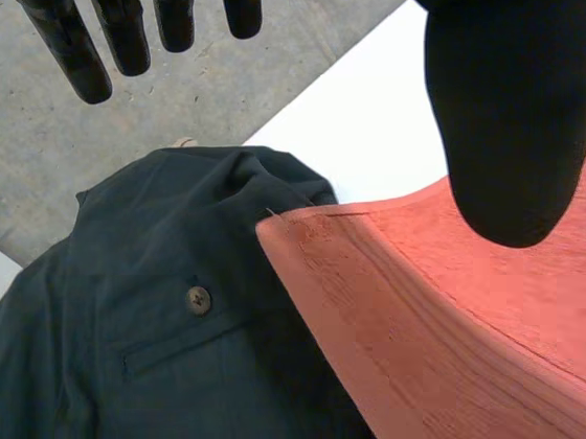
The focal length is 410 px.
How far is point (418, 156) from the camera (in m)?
0.330
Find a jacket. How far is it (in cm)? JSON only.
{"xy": [79, 360], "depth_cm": 23.8}
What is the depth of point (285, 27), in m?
0.614
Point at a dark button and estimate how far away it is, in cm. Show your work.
Pixel: (198, 299)
Endpoints: (198, 286), (198, 316)
Span in pixels = 316 - 286 = 30 px
True span ~ 1.6 cm
Distance from the camera = focal length * true span / span in pixels = 410 * 1.6 / 30 = 21.9 cm
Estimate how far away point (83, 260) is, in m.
0.273
